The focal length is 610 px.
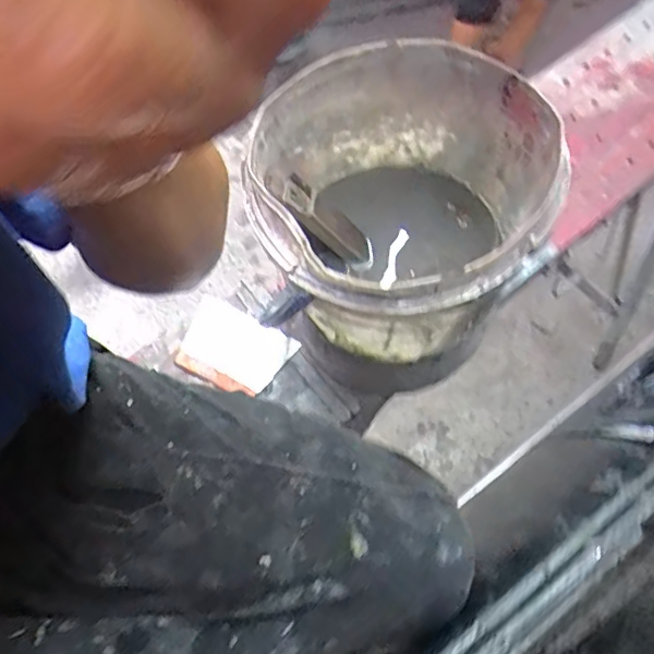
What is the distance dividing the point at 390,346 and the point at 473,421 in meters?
1.171

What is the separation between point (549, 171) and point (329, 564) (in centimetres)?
39.4

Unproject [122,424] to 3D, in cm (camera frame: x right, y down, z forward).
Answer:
(-15.1, 7.2, 45.0)

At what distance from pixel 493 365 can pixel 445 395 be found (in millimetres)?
156

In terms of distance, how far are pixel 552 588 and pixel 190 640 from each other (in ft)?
0.891

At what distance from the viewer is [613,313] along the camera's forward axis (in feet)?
5.058

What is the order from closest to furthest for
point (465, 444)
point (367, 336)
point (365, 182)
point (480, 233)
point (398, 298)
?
point (398, 298) → point (367, 336) → point (480, 233) → point (365, 182) → point (465, 444)

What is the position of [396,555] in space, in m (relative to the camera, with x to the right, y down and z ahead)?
(0.051, 0.168, 0.448)

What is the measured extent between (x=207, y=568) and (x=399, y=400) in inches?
52.06

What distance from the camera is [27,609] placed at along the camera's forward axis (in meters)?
0.425

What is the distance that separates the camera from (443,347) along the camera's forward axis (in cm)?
62.6

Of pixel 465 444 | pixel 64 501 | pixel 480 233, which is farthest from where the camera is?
pixel 465 444

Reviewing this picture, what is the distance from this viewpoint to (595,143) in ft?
3.048

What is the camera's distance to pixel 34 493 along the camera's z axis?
1.406 feet

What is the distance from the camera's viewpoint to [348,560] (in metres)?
0.438

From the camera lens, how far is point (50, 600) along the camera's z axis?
430mm

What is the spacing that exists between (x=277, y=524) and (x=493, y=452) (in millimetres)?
1341

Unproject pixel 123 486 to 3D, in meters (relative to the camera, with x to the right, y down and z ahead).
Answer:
(-0.143, 0.112, 0.427)

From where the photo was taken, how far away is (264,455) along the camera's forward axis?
448mm

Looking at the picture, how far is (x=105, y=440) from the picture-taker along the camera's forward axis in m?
0.438

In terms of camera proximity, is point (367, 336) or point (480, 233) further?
point (480, 233)

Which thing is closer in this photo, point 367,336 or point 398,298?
point 398,298

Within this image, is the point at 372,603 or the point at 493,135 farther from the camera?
the point at 493,135
